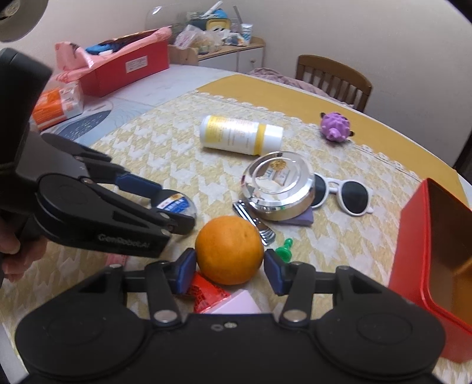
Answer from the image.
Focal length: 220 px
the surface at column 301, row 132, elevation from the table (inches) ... 0.0
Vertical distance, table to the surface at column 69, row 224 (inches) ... 4.2
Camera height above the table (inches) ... 7.1
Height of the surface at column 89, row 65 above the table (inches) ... 4.5
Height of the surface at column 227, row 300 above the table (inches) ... 0.9
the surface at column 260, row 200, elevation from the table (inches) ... 1.0
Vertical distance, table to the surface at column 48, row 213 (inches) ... 4.6
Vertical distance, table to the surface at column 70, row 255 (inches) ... 0.0
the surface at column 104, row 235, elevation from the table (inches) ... 3.6
